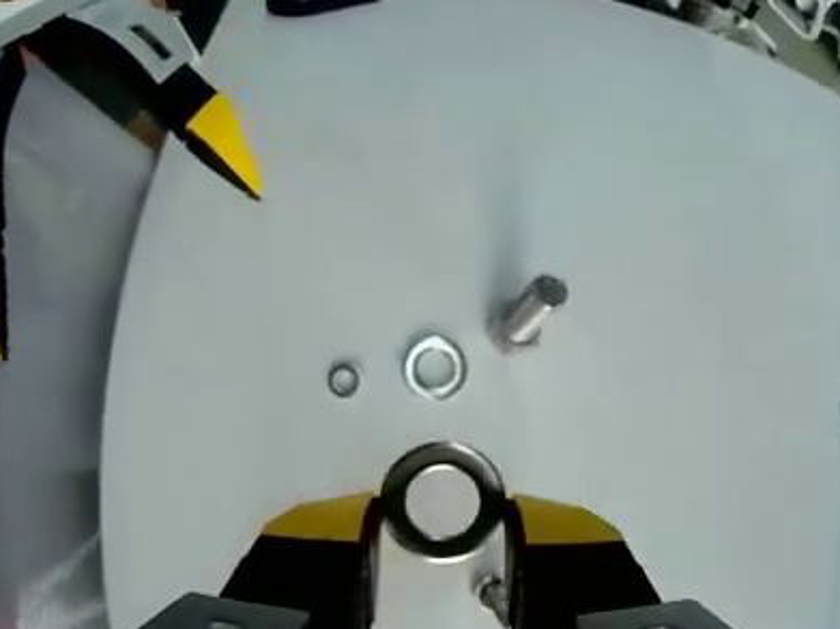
(1) Who's farther from the camera here, the large silver metal bolt at <546, 293> or the small washer at <428, 346>?
a: the small washer b: the large silver metal bolt
Solution: a: the small washer
(2) Any idea how wide the small washer at <428, 346> is?
a: 7.1cm b: 3.3cm c: 15.1cm d: 1.6cm
Solution: b: 3.3cm
